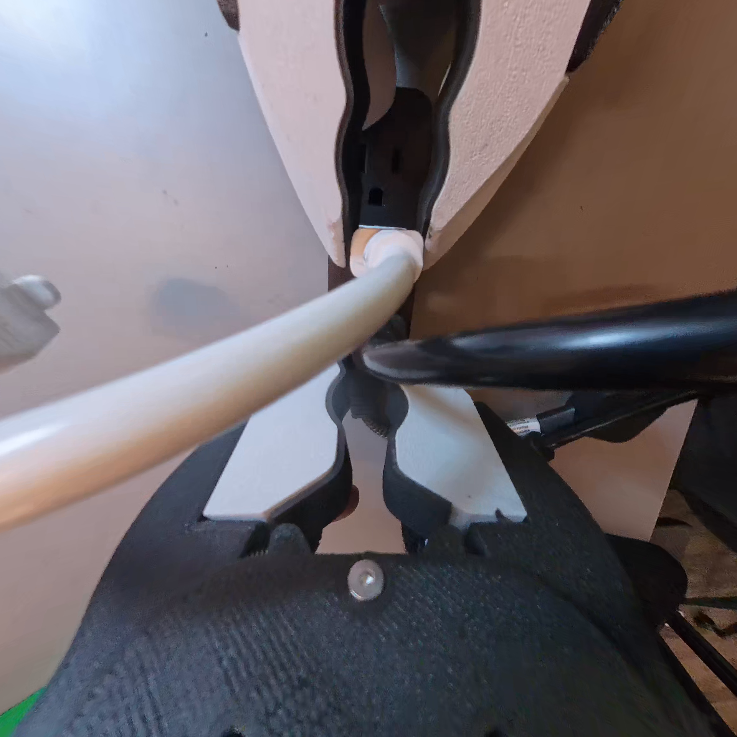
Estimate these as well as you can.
### Which one is more in the foreground, the spot at pixel (x=241, y=288) or the spot at pixel (x=430, y=392)? Answer in JSON.
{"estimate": "spot at pixel (x=430, y=392)"}

### Tell me the distance from the viewpoint to the spot at pixel (x=56, y=4). Answer in millimetres. Answer in JSON.
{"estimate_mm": 118}

### Work out whether the spot at pixel (x=666, y=480) or the spot at pixel (x=239, y=468) is the more distant one. Answer in JSON.
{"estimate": "spot at pixel (x=666, y=480)"}

### So how far away from us is the spot at pixel (x=551, y=498) in this picture? Answer in millimetres. Answer in JSON.
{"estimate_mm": 67}

### Give the depth of the spot at pixel (x=246, y=519) relative to the camera. Answer in millimetres. Answer in JSON.
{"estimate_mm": 62}

